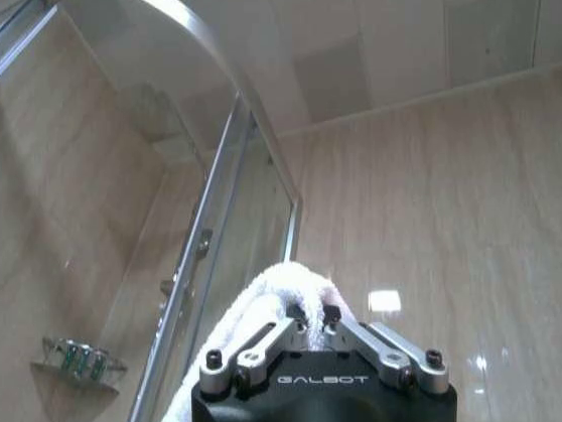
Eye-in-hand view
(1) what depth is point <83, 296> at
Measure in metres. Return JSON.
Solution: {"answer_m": 1.42}
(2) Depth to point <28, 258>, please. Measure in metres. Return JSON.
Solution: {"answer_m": 1.25}
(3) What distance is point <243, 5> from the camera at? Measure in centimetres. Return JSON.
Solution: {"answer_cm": 130}
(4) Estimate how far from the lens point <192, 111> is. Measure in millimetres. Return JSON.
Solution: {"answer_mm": 1630}
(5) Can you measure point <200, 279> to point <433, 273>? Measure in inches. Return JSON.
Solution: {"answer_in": 28}
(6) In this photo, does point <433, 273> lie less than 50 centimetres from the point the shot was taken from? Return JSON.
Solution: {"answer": false}
